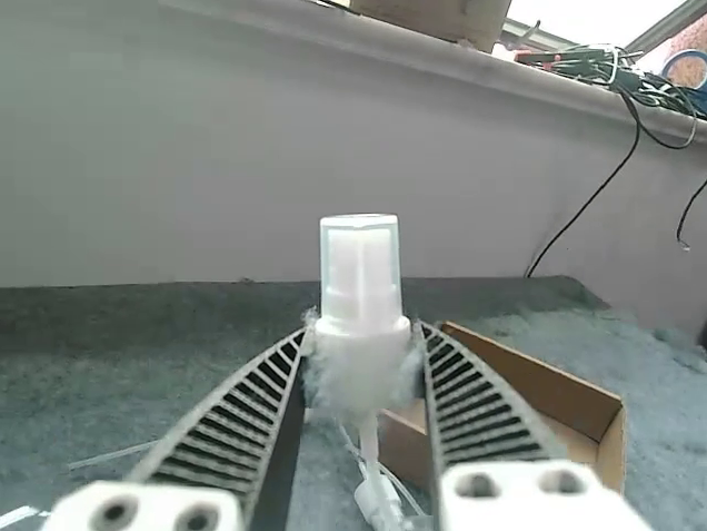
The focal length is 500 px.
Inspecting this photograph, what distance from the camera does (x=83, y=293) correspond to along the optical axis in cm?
44.5

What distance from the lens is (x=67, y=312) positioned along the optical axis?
0.42 metres

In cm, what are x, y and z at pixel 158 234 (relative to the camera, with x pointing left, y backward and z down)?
(17.9, -46.0, -2.8)

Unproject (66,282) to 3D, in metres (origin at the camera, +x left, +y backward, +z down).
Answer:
(0.252, -0.442, 0.015)

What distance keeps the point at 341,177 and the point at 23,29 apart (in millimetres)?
286

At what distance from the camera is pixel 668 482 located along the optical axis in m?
0.38

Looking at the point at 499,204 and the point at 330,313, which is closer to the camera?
the point at 330,313

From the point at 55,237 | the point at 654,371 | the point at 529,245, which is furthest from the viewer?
the point at 529,245

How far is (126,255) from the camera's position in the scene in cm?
45.6

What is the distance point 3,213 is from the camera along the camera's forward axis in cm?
39.8

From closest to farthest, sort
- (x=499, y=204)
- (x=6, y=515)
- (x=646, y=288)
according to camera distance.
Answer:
(x=6, y=515), (x=499, y=204), (x=646, y=288)

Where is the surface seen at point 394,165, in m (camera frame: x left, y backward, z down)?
(-0.044, -0.540, -0.108)

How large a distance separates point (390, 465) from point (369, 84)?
1.129 ft

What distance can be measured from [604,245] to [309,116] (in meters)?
0.51

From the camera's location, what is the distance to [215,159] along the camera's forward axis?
45.4 centimetres

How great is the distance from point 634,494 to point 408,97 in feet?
1.29

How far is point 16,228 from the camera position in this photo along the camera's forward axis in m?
0.41

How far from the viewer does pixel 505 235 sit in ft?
2.19

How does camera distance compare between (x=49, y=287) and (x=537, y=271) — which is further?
(x=537, y=271)

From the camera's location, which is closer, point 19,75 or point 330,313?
point 330,313

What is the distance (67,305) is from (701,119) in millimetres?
783

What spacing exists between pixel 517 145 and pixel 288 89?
0.30 metres

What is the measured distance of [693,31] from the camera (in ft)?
3.35
